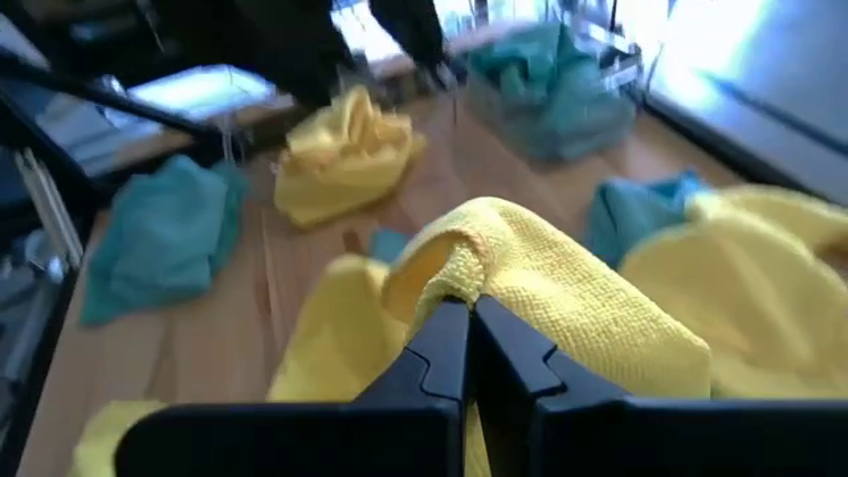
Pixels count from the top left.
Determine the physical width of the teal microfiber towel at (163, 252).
14.1 centimetres.
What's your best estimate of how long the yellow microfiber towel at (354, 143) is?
19.4 centimetres.
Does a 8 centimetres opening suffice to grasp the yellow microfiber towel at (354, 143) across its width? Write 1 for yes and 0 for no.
0
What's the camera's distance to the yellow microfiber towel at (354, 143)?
48.3 centimetres.
